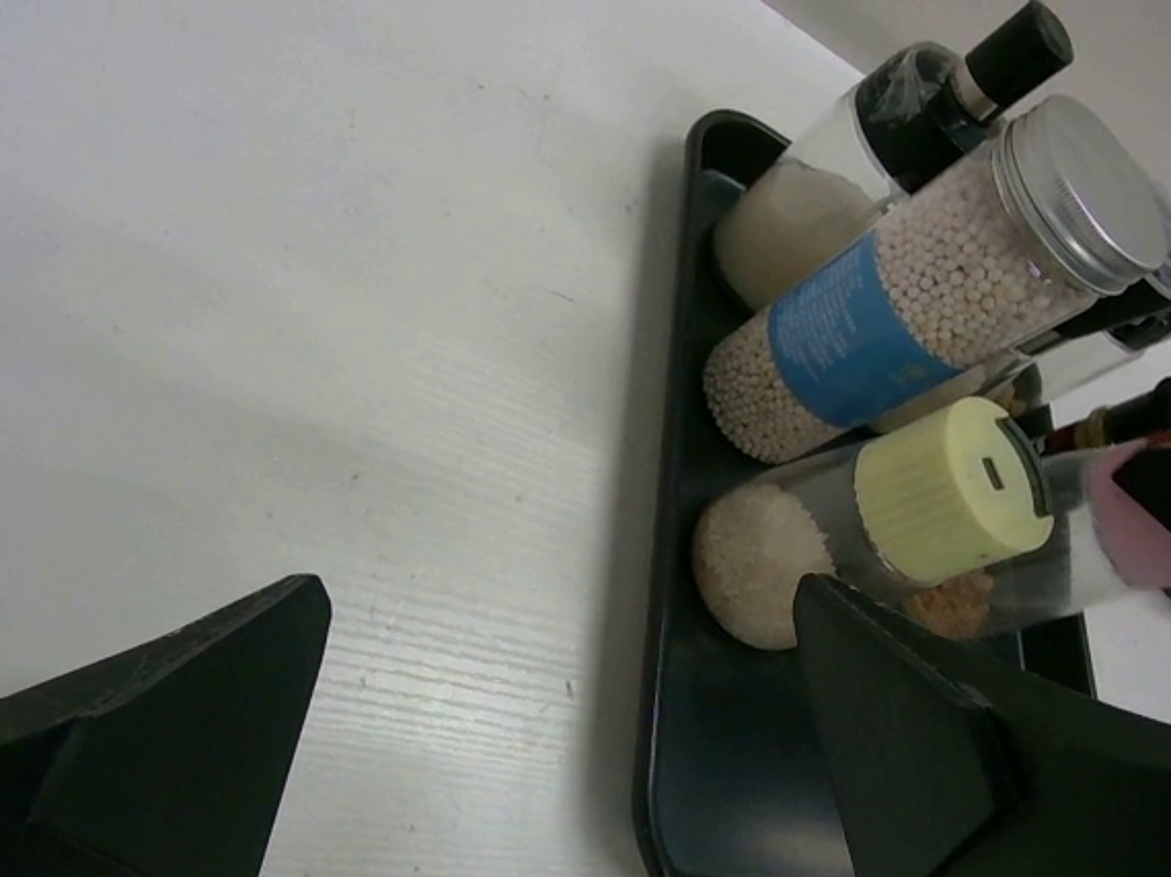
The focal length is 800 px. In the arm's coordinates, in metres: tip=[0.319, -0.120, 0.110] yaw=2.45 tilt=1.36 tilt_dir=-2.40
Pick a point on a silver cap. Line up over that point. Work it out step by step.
Silver cap: at (1075, 183)
Where the gripper would land: (387, 690)
Error right in the image ~ 0.121 m
Error up in the image ~ 0.116 m
Image right, in the arm's axes = (cos(yaw), sin(yaw)) = (cos(2.45), sin(2.45)) = (-0.770, 0.638)
Image up, in the arm's axes = (-sin(yaw), cos(yaw)) = (-0.638, -0.770)
Move = error right * image right + error up * image up = 0.121 * (-0.770, 0.638) + 0.116 * (-0.638, -0.770) = (-0.167, -0.012) m
New position = tip + move = (0.319, -0.120) + (-0.167, -0.012) = (0.152, -0.132) m
Length of the move = sqrt((-0.167)**2 + (-0.012)**2) = 0.167 m
Lined up to begin with (within 0.02 m)? 0.167 >= 0.02, so no
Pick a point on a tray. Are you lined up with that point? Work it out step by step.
Tray: at (736, 822)
Where the gripper would land: (387, 690)
Error right in the image ~ 0.123 m
Error up in the image ~ -0.032 m
Image right, in the arm's axes = (cos(yaw), sin(yaw)) = (cos(2.45), sin(2.45)) = (-0.770, 0.638)
Image up, in the arm's axes = (-sin(yaw), cos(yaw)) = (-0.638, -0.770)
Move = error right * image right + error up * image up = 0.123 * (-0.770, 0.638) + (-0.032) * (-0.638, -0.770) = (-0.074, 0.103) m
New position = tip + move = (0.319, -0.120) + (-0.074, 0.103) = (0.245, -0.017) m
Length of the move = sqrt((-0.074)**2 + 0.103**2) = 0.127 m
Lined up (within 0.02 m)? 0.127 >= 0.02, so no
